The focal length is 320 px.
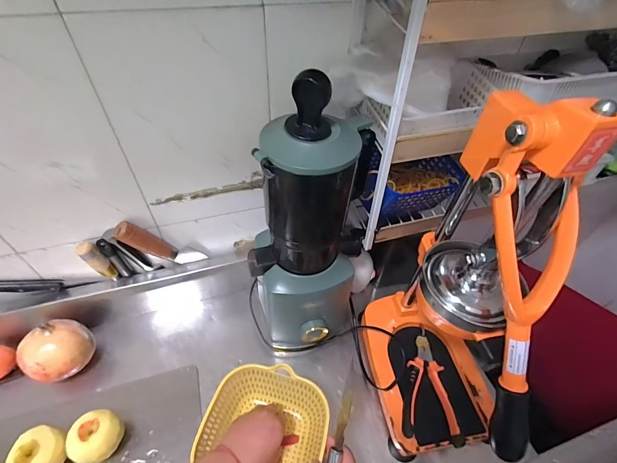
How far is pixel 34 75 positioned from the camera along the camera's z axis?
0.35 meters

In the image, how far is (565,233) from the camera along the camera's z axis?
1.023ft

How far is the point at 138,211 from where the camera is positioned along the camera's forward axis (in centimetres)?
50.1

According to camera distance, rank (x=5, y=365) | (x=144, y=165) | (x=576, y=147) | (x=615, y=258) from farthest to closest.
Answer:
(x=615, y=258)
(x=5, y=365)
(x=144, y=165)
(x=576, y=147)

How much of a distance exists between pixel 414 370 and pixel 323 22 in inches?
20.65

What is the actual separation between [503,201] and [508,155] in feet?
0.14

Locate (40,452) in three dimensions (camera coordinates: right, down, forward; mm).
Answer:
(-349, 288, 418)

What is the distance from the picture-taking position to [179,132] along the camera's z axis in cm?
44.4

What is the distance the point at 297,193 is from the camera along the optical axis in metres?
0.37

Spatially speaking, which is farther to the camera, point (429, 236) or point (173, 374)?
point (173, 374)

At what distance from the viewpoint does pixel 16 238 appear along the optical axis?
18.65 inches

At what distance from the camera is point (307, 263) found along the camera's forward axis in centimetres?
46.9

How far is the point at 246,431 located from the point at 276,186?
32.2cm

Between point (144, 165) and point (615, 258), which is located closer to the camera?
point (144, 165)

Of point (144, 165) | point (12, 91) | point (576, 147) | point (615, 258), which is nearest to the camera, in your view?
point (576, 147)

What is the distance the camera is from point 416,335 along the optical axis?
0.58m

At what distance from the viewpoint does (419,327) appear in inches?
23.54

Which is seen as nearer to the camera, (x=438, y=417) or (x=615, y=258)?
(x=438, y=417)

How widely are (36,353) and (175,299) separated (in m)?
0.22

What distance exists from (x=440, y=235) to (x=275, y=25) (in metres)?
0.34

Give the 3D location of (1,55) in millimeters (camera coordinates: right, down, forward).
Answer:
(-311, -179, 325)

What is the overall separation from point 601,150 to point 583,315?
855 millimetres

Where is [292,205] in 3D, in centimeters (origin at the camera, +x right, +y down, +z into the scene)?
(-2.0, -3.2, 38.8)
